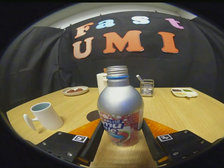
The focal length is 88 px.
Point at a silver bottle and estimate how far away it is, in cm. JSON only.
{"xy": [120, 104], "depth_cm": 10.2}
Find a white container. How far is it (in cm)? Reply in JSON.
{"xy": [101, 82], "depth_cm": 47.4}
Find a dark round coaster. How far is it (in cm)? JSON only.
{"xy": [93, 115], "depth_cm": 30.3}
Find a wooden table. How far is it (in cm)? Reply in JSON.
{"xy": [187, 115], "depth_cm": 23.6}
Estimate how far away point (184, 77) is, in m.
0.685
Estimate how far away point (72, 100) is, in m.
0.465
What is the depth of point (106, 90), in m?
0.115
